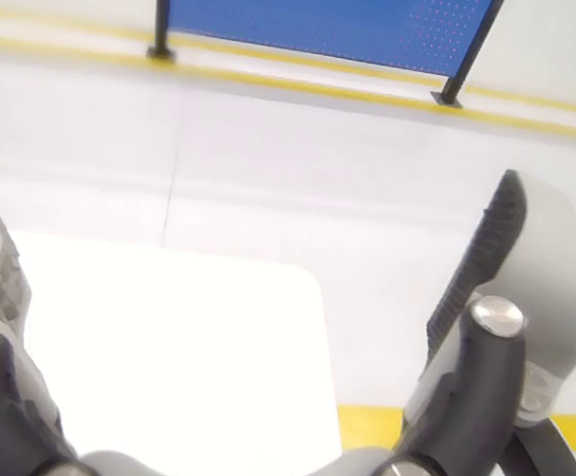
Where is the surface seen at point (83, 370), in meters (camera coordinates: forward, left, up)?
(0.376, 0.169, -0.109)

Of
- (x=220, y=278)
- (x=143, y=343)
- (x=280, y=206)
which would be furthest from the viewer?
(x=280, y=206)

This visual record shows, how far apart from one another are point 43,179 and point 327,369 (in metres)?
1.27

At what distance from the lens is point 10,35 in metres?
1.81

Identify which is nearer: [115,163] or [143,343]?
[143,343]

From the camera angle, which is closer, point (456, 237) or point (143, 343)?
point (143, 343)

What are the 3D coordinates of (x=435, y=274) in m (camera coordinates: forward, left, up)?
(1.472, -0.455, -0.108)

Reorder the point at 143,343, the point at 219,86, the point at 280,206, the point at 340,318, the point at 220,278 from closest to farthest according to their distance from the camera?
the point at 143,343, the point at 220,278, the point at 340,318, the point at 280,206, the point at 219,86

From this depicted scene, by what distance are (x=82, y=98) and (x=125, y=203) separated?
582 millimetres

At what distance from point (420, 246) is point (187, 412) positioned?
4.196ft

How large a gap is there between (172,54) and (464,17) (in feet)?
4.42

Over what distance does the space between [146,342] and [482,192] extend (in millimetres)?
1668

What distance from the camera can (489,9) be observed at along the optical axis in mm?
2003

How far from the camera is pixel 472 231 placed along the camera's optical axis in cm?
163.7

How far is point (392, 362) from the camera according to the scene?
1.24 m

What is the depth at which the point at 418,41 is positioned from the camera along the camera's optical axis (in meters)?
2.09

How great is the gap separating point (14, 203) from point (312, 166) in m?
1.00

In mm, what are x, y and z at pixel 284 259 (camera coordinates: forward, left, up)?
(1376, 14, -61)

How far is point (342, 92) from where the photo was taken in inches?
80.86

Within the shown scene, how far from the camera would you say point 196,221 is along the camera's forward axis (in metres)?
1.40

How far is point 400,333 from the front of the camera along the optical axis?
130.8 cm

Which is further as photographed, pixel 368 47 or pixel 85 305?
pixel 368 47

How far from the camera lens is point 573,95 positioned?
2379 millimetres
